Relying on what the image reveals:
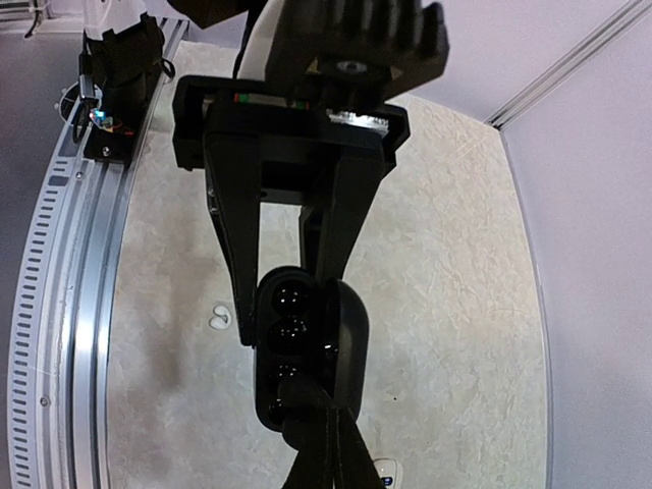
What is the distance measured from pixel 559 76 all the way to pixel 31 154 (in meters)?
0.967

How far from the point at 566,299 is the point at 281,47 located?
2.292ft

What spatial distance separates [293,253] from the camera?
0.439m

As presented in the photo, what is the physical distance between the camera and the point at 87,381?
0.294 meters

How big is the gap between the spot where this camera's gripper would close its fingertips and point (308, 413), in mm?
9

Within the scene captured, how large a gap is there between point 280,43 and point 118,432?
0.396m

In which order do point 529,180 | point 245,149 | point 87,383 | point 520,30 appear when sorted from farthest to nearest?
point 529,180 > point 520,30 > point 87,383 > point 245,149

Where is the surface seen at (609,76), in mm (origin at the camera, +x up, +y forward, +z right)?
(325, 469, 552)

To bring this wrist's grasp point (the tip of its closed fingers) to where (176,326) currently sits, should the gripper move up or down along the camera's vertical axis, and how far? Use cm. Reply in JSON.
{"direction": "down", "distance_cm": 4.0}

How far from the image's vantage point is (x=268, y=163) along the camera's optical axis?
157 millimetres

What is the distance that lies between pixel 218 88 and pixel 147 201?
0.321m

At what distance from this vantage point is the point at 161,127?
424mm

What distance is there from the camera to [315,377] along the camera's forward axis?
119 mm

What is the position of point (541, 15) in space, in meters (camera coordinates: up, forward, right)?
(0.426, 0.469, 0.401)

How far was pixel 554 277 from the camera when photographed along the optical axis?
0.594 meters

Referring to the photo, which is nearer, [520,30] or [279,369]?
[279,369]

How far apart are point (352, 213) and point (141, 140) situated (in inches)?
15.73

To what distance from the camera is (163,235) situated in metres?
0.382

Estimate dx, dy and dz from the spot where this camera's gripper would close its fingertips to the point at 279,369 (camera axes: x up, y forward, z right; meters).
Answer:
(0.007, 0.028, -0.019)

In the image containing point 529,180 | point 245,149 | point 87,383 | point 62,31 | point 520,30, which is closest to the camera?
point 245,149

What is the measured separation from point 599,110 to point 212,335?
30.17 inches

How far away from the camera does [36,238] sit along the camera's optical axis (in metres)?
0.316

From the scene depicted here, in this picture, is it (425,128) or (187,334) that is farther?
(425,128)

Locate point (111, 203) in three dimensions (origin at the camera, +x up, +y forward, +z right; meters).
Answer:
(0.049, 0.368, -0.265)

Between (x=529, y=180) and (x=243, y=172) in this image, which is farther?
(x=529, y=180)

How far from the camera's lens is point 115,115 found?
0.372m

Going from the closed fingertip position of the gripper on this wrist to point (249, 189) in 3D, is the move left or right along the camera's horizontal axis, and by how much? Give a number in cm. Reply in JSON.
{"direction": "left", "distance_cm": 2.9}
